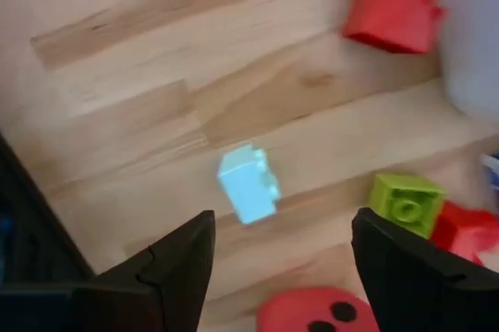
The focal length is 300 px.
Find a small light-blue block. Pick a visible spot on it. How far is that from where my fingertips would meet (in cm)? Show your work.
Where the fingertips would meet: at (281, 220), depth: about 11.0 cm
Small light-blue block: at (249, 184), depth: about 15.6 cm
Ahead = object depth - fingertip depth = 15.6 - 11.0 = 4.6 cm
Right of the fingertips: about -1.3 cm
Down from the fingertips: about -1.1 cm
Distance = sqrt(ahead^2 + right^2 + down^2) = sqrt(4.6^2 + (-1.3)^2 + (-1.1)^2) = 4.9 cm
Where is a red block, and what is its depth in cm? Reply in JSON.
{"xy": [469, 231], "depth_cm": 16.6}
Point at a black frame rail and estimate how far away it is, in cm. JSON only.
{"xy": [12, 212], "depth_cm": 17.1}
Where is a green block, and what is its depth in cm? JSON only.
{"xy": [405, 203], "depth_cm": 16.9}
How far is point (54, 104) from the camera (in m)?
0.169
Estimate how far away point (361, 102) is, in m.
0.169
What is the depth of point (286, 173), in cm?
18.5
